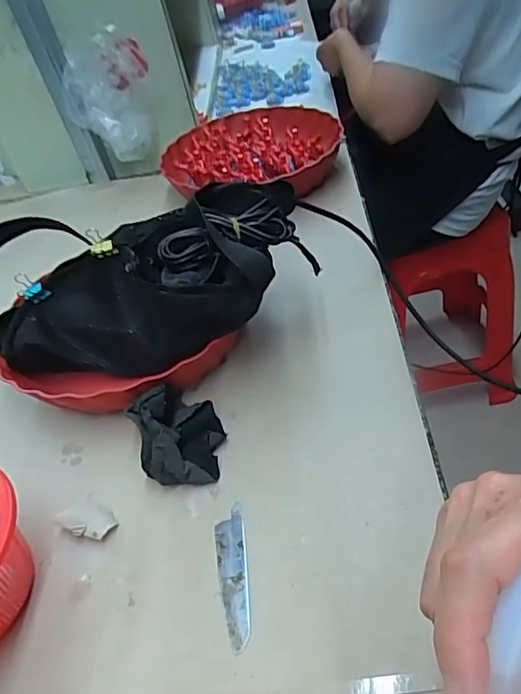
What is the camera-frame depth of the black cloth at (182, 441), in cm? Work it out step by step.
Edges: (169, 385), (169, 486)
True size across the line of sight ≈ 8.1 cm
Apparent size = 486 - 385 = 101 px
Focal length ≈ 530 px
Distance = focal length · true size / apparent size = 530 · 8.1 / 101 = 42.5 cm
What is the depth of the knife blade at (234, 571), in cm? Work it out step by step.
Edges: (228, 518), (239, 653)
True size across the line of sight ≈ 9.2 cm
Apparent size = √((239 - 228)² + (653 - 518)²) = 135 px
Distance = focal length · true size / apparent size = 530 · 9.2 / 135 = 36.1 cm
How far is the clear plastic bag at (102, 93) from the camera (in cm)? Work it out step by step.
Edges: (111, 24), (121, 162)
True size across the line of sight ≈ 19.1 cm
Apparent size = √((121 - 111)² + (162 - 24)²) = 138 px
Distance = focal length · true size / apparent size = 530 · 19.1 / 138 = 73.4 cm
